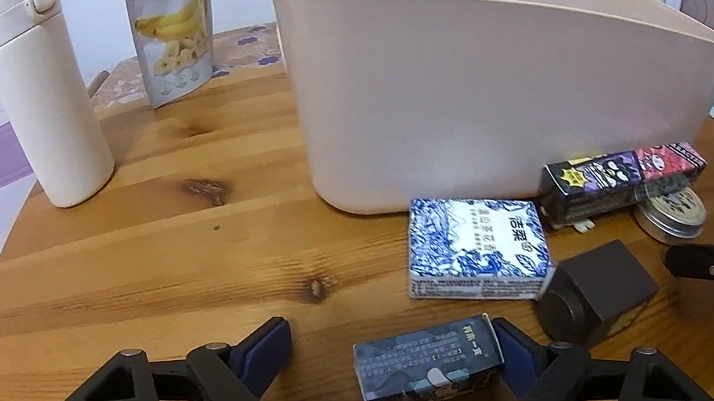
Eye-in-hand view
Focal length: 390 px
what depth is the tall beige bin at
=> around 15.6 centimeters
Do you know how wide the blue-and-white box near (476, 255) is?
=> around 6.4 centimeters
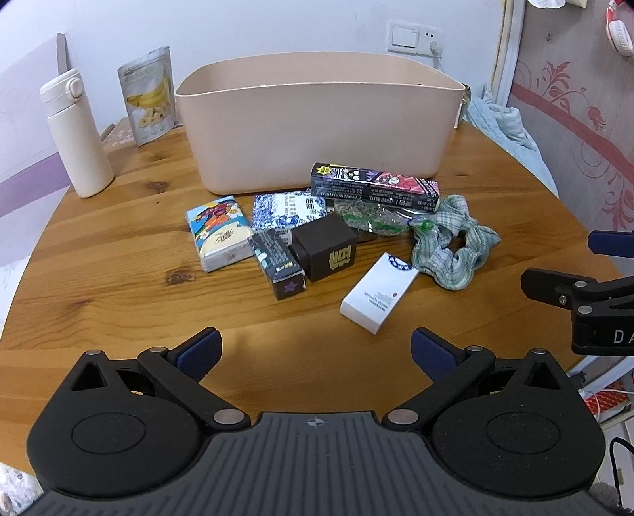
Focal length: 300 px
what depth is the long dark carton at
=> around 24.4 centimeters
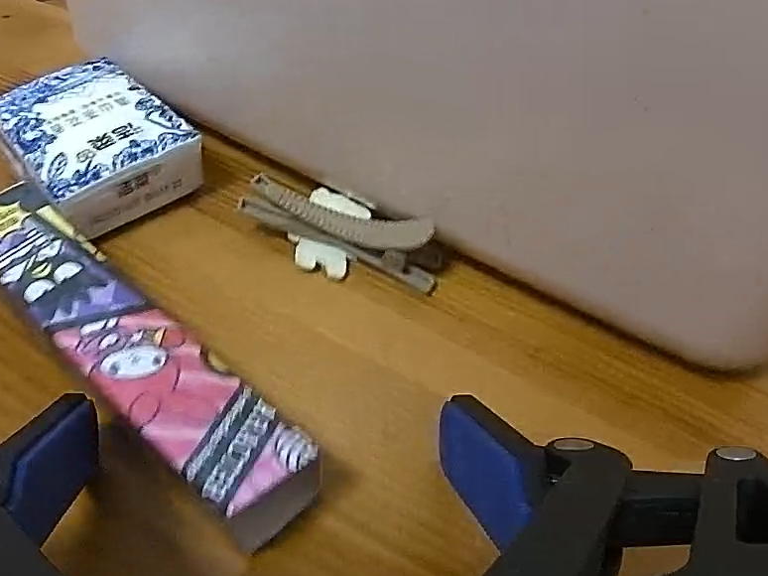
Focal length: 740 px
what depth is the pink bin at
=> around 15.0 centimeters
